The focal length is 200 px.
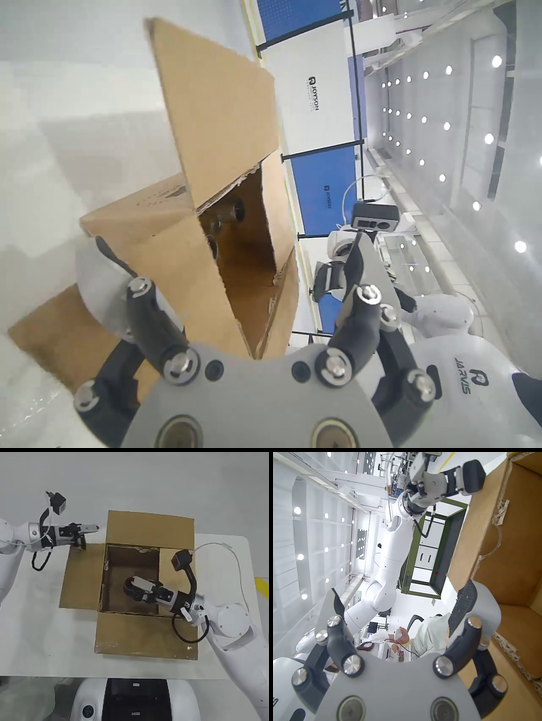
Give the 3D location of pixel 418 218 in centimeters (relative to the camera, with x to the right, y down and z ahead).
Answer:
(505.1, -31.6, 624.2)

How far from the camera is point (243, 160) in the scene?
0.234 metres

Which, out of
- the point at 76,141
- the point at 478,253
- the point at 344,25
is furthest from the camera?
the point at 478,253

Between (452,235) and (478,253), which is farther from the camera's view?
(452,235)

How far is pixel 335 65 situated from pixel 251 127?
9.256 ft

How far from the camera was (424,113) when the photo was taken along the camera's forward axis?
5.787 m

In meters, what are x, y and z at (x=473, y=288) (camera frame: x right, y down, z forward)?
(5.562, 1.588, 4.875)

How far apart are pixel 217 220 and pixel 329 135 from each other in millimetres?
2803

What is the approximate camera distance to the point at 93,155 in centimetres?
23.4

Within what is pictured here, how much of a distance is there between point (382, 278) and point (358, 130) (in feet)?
9.883

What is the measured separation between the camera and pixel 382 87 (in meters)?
6.199

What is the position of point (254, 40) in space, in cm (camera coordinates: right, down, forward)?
(-6.0, -230.4, 238.2)

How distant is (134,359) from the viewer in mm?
79

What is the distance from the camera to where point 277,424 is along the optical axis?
0.152ft

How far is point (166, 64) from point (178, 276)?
138 millimetres

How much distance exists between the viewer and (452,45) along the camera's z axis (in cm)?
442.6

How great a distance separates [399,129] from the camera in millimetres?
6603

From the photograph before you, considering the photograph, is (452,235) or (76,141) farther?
(452,235)

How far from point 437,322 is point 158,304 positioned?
2.278ft

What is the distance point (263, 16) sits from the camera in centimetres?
222.9

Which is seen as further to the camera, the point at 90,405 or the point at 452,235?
the point at 452,235

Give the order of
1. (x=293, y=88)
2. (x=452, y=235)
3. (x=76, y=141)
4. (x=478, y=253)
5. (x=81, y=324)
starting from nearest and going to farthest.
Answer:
(x=81, y=324) → (x=76, y=141) → (x=293, y=88) → (x=478, y=253) → (x=452, y=235)

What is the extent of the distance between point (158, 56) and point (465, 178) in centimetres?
742.5
